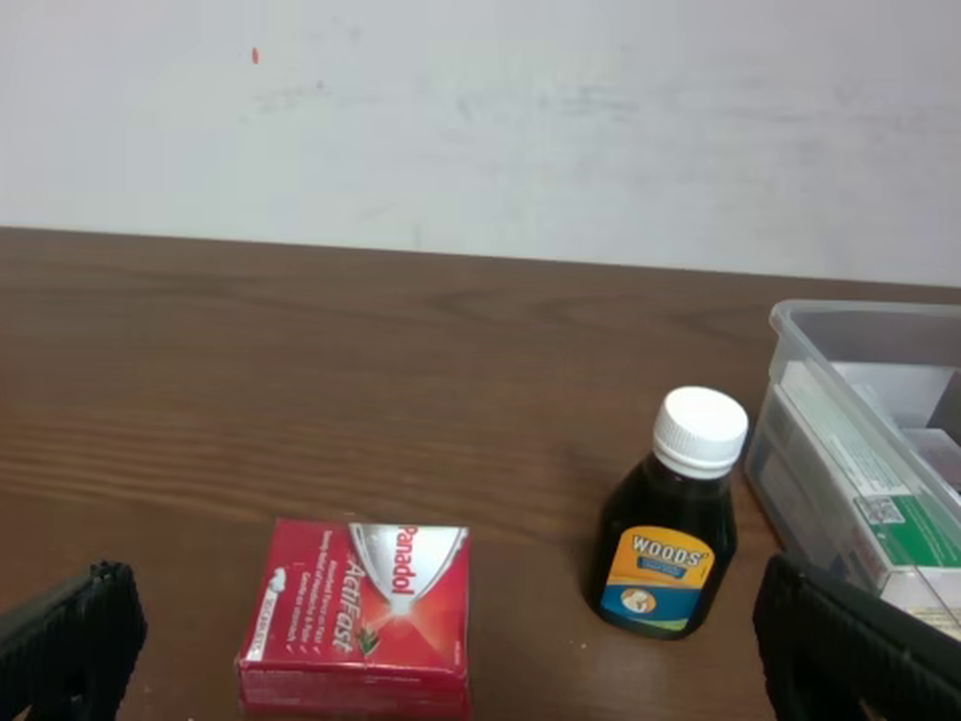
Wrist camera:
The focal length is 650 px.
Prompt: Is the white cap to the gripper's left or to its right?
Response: Right

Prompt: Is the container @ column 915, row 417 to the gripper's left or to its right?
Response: Right

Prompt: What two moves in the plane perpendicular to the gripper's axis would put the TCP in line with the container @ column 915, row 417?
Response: Right 26.9cm / down 11.3cm

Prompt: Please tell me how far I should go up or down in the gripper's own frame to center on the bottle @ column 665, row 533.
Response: Down 9.5cm

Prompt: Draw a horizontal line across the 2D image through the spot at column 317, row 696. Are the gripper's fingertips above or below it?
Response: Above

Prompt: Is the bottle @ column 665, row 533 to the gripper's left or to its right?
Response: Right

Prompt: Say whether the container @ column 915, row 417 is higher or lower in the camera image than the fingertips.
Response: Higher

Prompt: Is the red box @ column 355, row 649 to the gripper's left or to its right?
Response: Left

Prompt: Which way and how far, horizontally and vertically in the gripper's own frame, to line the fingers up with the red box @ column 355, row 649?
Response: Left 2.8cm / down 12.7cm

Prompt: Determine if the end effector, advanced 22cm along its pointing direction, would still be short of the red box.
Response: Nope

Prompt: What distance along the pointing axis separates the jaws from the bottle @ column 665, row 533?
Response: 12.3cm

